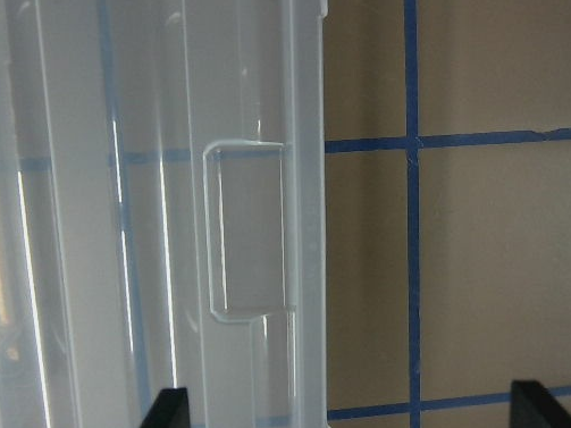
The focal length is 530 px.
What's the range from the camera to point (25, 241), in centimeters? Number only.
43
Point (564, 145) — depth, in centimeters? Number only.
44
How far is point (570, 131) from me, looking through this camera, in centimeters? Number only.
44
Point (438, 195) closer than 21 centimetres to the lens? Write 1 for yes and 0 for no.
0
